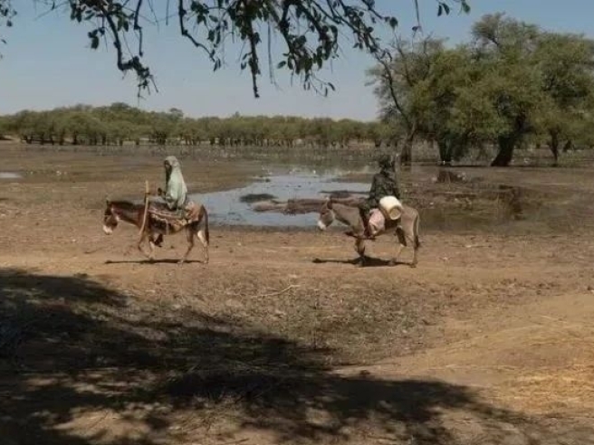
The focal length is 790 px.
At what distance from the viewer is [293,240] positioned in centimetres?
1865

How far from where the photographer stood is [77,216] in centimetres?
2254

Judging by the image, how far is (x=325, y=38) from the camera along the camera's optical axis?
17.2ft

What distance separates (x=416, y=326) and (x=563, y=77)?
60.1m

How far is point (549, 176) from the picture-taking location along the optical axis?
47.2m

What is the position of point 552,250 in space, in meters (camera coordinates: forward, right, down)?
(17.35, 5.69, 0.61)

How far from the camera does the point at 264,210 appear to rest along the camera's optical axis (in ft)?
85.8

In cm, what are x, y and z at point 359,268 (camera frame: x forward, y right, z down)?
(1418, 112, 83)

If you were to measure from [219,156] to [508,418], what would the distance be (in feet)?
242

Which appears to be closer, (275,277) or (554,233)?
(275,277)

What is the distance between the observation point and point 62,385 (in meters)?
6.55

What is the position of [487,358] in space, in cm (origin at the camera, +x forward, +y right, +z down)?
(812, 198, 142)

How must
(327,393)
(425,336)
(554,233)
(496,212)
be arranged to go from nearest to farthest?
(327,393) < (425,336) < (554,233) < (496,212)

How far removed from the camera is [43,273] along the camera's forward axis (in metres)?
12.5

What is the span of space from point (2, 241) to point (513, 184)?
29.6 meters

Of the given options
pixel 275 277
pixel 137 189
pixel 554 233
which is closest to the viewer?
pixel 275 277

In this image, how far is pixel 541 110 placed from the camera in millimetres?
60992

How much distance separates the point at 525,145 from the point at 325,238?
58.8 meters

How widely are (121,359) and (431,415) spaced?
146 inches

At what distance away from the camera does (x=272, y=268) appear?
1382 cm

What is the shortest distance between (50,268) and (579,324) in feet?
27.7

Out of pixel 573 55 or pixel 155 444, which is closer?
pixel 155 444

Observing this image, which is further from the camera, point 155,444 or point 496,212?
point 496,212
